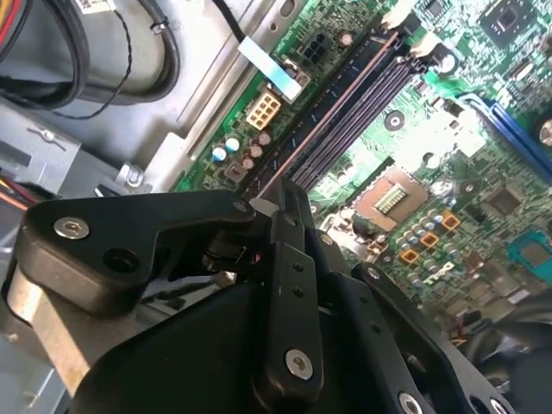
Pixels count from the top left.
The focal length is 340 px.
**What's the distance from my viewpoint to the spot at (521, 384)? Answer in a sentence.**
The depth is 19.6 centimeters.

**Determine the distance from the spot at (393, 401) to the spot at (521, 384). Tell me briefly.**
Just about 19.4 centimeters.

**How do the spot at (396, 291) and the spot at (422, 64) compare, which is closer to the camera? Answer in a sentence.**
The nearer one is the spot at (396, 291).

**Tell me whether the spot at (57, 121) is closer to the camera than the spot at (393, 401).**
No.

